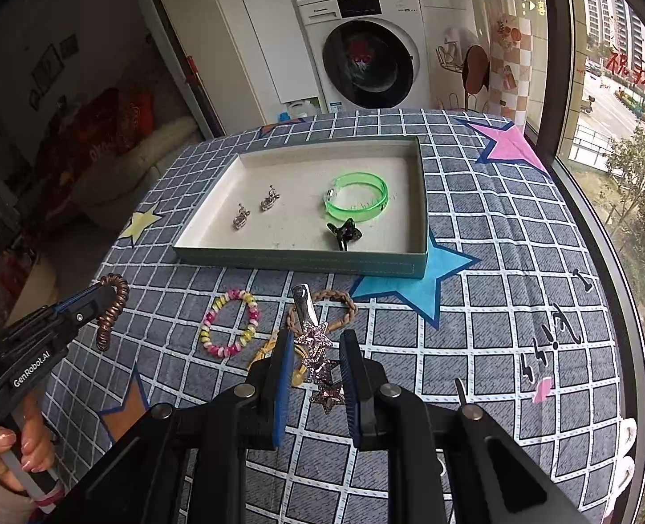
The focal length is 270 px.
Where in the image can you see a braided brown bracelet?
(345, 307)

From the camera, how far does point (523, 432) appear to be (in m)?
0.138

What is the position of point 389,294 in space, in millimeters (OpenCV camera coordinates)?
(61, 30, 244)

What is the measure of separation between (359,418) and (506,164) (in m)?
0.416

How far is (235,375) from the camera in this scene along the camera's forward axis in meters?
0.226

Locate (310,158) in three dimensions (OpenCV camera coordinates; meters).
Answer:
(-0.017, -0.161, 0.406)

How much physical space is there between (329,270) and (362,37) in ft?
4.218

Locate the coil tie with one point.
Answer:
(111, 311)

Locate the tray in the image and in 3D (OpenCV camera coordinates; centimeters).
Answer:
(305, 262), at (-1.7, 0.1, 26.6)

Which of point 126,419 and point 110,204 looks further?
point 110,204

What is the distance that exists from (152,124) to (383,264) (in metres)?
1.793

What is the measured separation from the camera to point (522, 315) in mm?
196

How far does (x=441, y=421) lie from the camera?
61 millimetres

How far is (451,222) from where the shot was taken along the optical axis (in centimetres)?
27.8

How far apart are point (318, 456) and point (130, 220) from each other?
54.7cm

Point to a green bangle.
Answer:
(357, 196)

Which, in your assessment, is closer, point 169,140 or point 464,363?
point 464,363

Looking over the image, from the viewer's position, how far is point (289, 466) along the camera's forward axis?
169 millimetres

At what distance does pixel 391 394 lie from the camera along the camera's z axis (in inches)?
2.75

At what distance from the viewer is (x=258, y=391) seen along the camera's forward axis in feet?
0.237

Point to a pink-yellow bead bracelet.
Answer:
(230, 323)

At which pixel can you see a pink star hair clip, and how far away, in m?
[316, 351], 0.126 m
